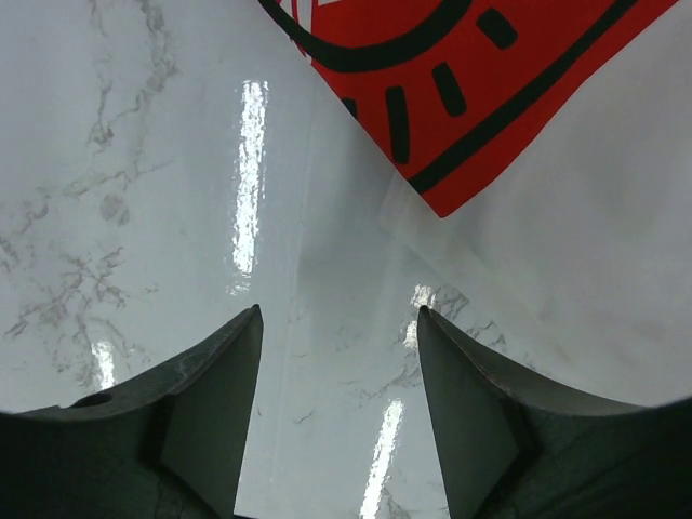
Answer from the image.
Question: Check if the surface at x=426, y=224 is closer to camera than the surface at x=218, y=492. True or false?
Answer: false

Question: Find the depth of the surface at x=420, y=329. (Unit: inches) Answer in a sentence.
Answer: The photo places the surface at x=420, y=329 at a depth of 6.0 inches.

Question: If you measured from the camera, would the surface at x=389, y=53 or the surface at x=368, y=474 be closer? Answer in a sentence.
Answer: Measured from the camera, the closer of the surface at x=389, y=53 and the surface at x=368, y=474 is the surface at x=389, y=53.

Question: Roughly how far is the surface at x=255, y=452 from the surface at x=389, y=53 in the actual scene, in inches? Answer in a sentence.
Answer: In the real scene, the surface at x=255, y=452 and the surface at x=389, y=53 are separated by 7.7 inches, point to point.

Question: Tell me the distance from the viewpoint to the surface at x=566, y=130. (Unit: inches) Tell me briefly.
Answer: The surface at x=566, y=130 is at a depth of 5.8 inches.

